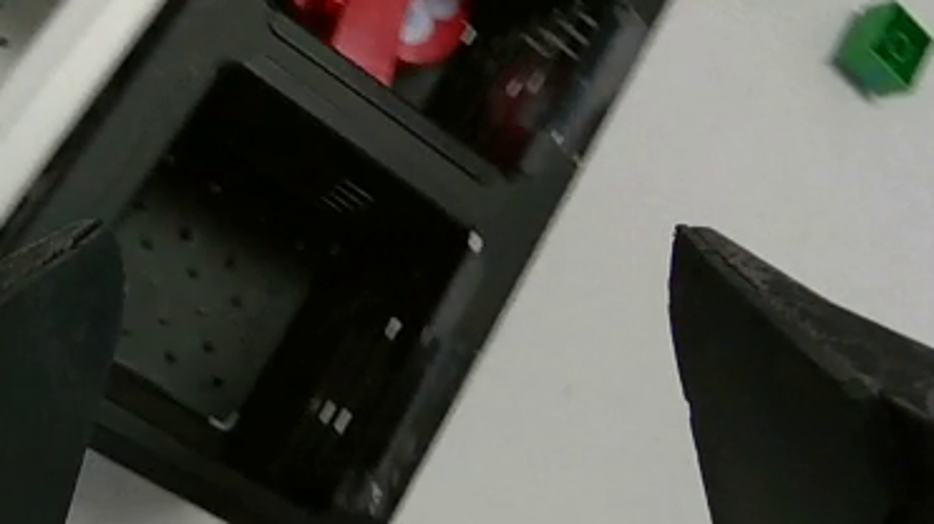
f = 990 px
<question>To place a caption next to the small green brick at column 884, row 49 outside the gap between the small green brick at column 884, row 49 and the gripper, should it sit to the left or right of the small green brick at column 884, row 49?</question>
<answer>right</answer>
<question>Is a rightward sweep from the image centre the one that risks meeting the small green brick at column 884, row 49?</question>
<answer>yes</answer>
